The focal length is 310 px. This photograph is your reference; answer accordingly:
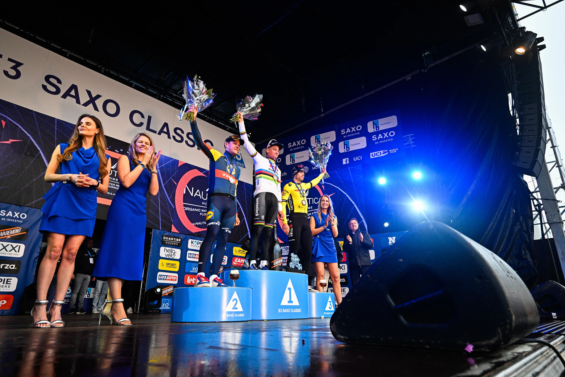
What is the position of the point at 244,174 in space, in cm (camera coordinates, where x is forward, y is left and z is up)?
(1091, 132, 50)

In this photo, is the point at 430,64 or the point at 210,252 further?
the point at 430,64

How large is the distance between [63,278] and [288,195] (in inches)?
137

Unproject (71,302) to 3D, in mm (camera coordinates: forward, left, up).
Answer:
(7149, 4845, -2610)

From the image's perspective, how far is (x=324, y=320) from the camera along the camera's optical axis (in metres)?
3.45

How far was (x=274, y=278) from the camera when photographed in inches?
137

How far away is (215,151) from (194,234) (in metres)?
5.50

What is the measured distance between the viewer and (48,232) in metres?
2.28

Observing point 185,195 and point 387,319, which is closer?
point 387,319

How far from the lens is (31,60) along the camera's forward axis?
22.8 ft

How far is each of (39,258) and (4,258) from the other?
3.60ft

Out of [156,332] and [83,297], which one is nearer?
[156,332]

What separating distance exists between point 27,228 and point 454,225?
336 inches

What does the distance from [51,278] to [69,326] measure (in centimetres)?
49

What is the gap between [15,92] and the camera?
21.4 ft

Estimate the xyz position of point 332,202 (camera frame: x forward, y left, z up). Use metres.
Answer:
(9.51, -1.53, -0.44)

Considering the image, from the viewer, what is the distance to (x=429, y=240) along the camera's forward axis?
1.02 m

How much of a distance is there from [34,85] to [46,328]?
22.7 ft

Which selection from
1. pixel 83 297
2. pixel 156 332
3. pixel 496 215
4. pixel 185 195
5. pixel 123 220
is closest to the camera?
pixel 156 332

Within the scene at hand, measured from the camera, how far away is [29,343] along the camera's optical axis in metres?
1.23

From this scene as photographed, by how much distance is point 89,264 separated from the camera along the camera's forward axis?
23.8 ft

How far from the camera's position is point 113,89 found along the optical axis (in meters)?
8.21

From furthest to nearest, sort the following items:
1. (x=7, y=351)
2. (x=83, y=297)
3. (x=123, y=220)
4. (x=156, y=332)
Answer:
(x=83, y=297), (x=123, y=220), (x=156, y=332), (x=7, y=351)
